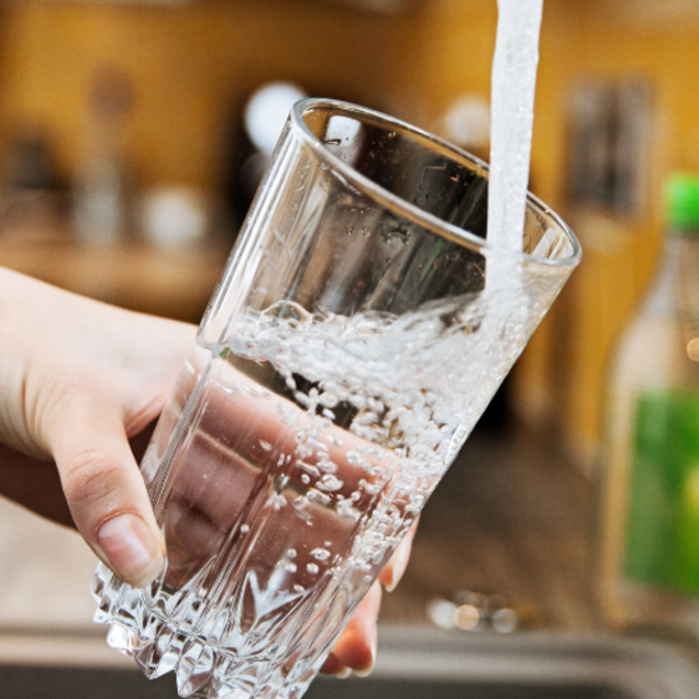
Query: I'm trying to tell which is farther from the camera, the spot at <43, 376> or the glass rim.
Result: The spot at <43, 376>
Query: I'm trying to tell which is farther from the camera, the spot at <297, 207> or the spot at <11, 346>.
Result: The spot at <11, 346>
Query: I need the actual distance from the glass rim at <410, 206> to the spot at <43, 376>, not the on-screen one. No need to be exact. Don't use digits.
Result: Fifteen centimetres
Query: Let me know the depth of the spot at <201, 423>. No need to be exact. Don't use digits.
Result: Thirty-eight centimetres
Query: How far is the spot at <297, 207> from the spot at <11, 346>? No need to be exact. Don't use digits.
Result: Thirteen centimetres
